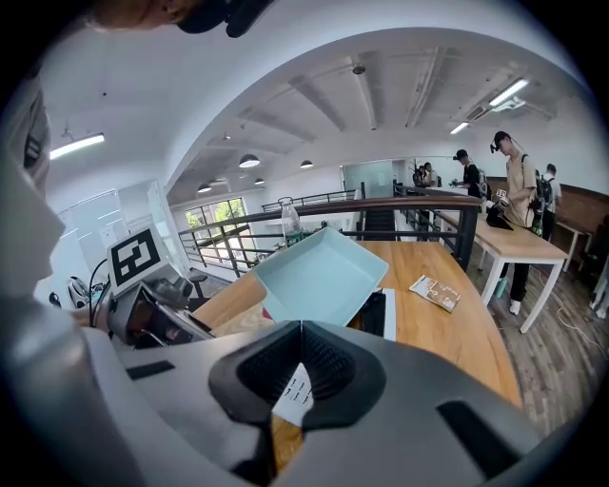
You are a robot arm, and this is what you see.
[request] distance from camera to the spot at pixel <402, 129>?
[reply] 151.6 inches
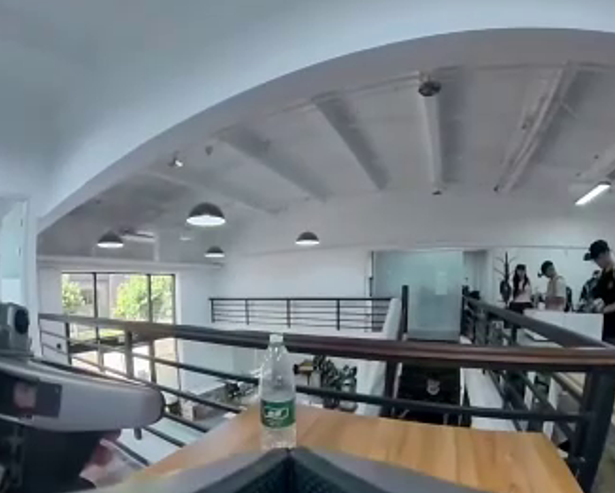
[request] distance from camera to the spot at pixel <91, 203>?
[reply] 186.3 inches
